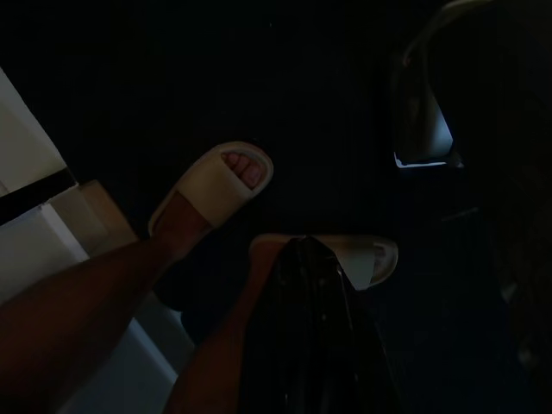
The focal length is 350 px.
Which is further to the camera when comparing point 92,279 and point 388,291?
point 388,291

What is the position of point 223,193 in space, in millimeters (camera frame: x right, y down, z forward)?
(-87, -23, 573)

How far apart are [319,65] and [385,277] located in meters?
0.38

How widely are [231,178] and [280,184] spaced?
0.287ft

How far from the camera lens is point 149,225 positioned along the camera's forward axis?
62.4 cm

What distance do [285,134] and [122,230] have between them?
1.137ft

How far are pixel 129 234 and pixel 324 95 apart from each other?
426 millimetres

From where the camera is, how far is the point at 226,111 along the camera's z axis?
56.3 cm

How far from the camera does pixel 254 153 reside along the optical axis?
56.7 centimetres

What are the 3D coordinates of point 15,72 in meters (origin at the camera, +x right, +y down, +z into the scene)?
(-0.424, -0.221, 0.557)

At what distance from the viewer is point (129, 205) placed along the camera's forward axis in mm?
637

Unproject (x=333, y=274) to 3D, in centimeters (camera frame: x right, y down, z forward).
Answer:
(1.4, 1.6, 8.5)

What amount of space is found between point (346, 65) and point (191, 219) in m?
0.34

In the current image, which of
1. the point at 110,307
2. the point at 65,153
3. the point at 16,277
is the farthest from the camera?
the point at 65,153

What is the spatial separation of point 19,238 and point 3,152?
0.14 m

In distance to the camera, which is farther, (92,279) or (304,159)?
(304,159)

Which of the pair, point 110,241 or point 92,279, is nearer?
point 92,279

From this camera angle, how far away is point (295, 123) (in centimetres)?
56.0

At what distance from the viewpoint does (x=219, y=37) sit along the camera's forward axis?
0.52m

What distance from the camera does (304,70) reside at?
529 mm

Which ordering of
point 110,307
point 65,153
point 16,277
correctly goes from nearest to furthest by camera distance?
point 110,307, point 16,277, point 65,153

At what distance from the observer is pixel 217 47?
1.735ft

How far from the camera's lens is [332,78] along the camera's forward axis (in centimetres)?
52.8
